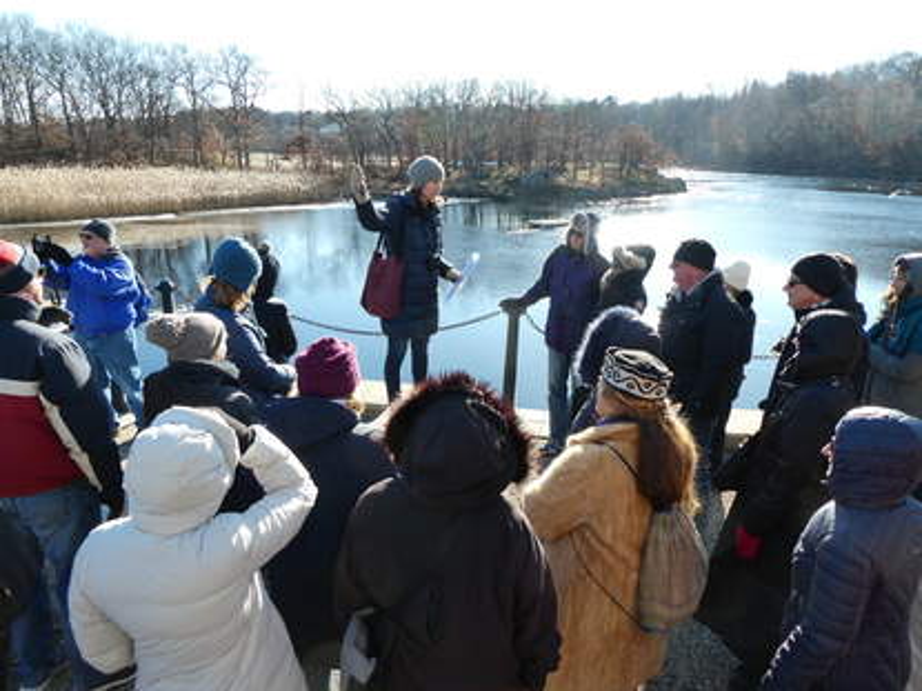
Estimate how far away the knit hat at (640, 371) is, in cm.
182.0
